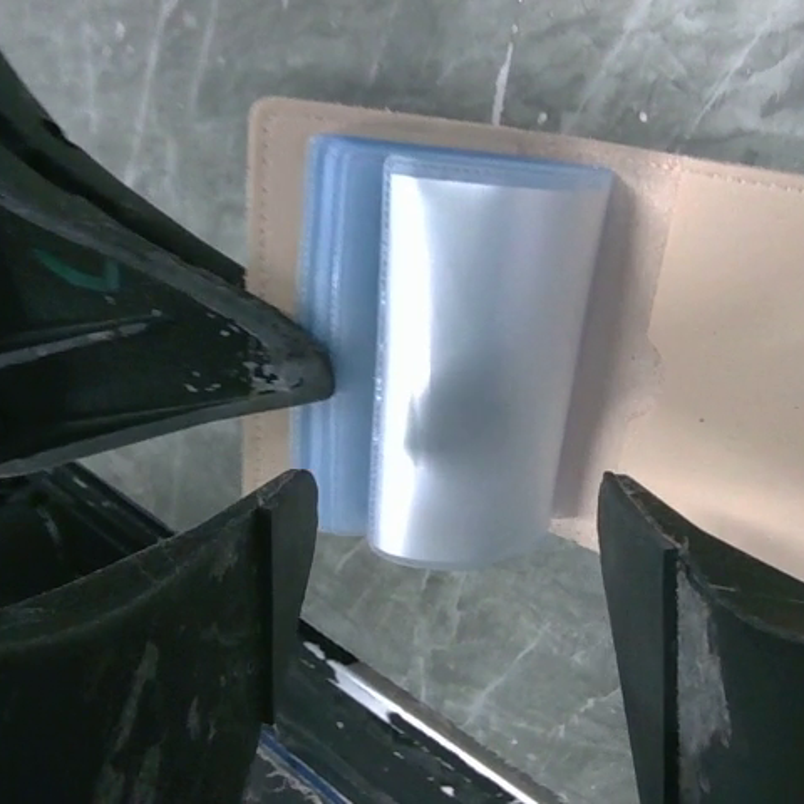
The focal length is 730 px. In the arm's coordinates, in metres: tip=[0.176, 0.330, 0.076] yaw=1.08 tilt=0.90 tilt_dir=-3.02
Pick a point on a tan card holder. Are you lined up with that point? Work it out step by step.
Tan card holder: at (779, 280)
Going straight down, the gripper lands at: (531, 460)
Gap right in the picture ≈ 0.044 m
Gap up in the picture ≈ 0.042 m
Picture right, in the arm's axes = (cos(yaw), sin(yaw)) = (cos(1.08), sin(1.08)) = (0.471, 0.882)
Picture up, in the arm's axes = (-sin(yaw), cos(yaw)) = (-0.882, 0.471)
Move = gap right × picture right + gap up × picture up = 0.044 × (0.471, 0.882) + 0.042 × (-0.882, 0.471) = (-0.016, 0.059) m
New position = tip + move = (0.176, 0.330) + (-0.016, 0.059) = (0.160, 0.389) m
Distance to move = √((-0.016)² + 0.059²) = 0.061 m
Lined up (within 0.02 m)? 0.061 ≥ 0.02, so no
